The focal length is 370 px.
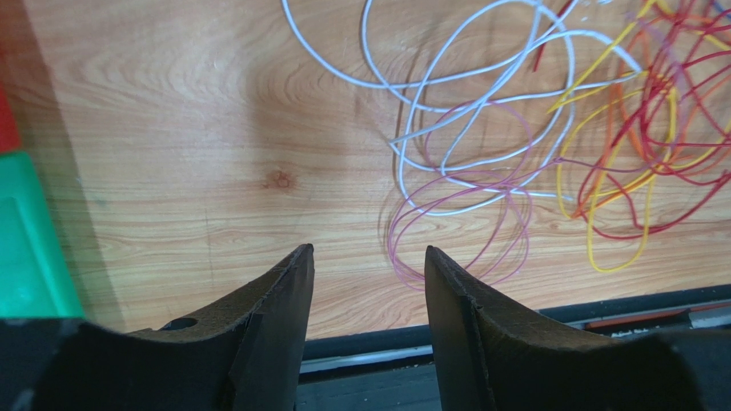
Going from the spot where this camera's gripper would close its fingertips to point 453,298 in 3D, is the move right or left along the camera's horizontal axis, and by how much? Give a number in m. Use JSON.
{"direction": "right", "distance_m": 0.022}

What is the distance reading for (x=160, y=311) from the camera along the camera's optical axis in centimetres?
21.6

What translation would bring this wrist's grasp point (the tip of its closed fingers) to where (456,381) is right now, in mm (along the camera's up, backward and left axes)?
(-24, 57, -22)

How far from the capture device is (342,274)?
235 millimetres

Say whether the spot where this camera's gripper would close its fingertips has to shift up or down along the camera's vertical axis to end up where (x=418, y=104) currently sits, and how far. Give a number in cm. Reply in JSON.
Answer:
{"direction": "up", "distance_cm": 7.3}

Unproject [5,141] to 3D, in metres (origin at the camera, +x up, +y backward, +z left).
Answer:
(0.025, -0.137, 0.136)

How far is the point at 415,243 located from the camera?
237 millimetres

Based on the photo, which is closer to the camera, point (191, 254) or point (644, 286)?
point (191, 254)

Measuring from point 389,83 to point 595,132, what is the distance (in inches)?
5.46

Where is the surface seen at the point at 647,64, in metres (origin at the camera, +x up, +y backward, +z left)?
(0.087, -0.219, -0.165)

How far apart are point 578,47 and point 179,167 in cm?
22.4

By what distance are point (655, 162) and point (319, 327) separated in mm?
254

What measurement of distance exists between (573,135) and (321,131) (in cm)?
15.5

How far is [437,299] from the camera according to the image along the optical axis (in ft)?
0.382

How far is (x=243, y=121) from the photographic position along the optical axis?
0.183m

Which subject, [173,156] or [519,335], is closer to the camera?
[519,335]

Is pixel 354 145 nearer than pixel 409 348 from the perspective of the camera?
Yes

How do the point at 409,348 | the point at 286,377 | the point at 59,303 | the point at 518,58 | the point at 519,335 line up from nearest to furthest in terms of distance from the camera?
the point at 519,335 → the point at 286,377 → the point at 59,303 → the point at 518,58 → the point at 409,348

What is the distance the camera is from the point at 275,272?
11.1cm

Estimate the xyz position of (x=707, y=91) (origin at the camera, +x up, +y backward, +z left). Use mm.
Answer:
(76, -237, -217)

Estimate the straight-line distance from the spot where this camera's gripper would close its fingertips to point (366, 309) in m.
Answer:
0.112

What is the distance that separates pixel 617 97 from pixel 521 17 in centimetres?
8.5

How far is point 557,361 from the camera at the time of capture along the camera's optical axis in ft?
0.145

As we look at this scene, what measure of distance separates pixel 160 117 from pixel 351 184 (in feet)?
0.328

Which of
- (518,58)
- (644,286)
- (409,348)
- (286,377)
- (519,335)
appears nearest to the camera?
(519,335)

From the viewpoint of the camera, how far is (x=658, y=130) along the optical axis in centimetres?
24.2

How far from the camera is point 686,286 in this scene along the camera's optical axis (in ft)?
1.051
